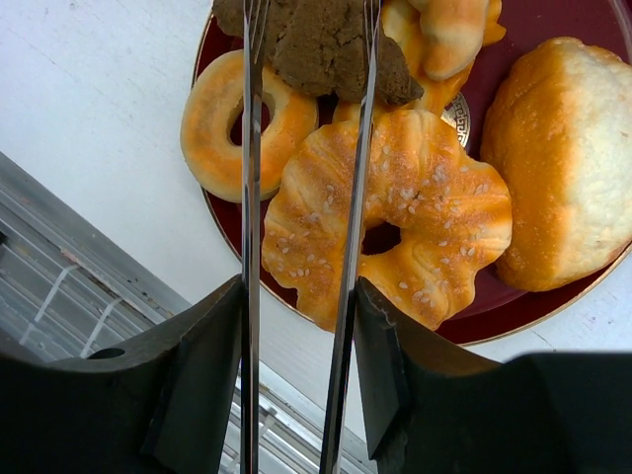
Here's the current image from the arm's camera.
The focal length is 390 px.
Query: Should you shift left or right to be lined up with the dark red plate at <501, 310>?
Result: right
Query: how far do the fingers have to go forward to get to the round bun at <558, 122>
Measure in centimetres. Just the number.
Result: 9.2
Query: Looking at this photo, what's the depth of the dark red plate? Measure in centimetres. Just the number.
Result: 27.2
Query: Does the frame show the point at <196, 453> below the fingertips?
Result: yes
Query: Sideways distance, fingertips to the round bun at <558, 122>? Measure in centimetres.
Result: 13.0 right
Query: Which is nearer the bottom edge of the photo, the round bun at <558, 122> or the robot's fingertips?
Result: the robot's fingertips
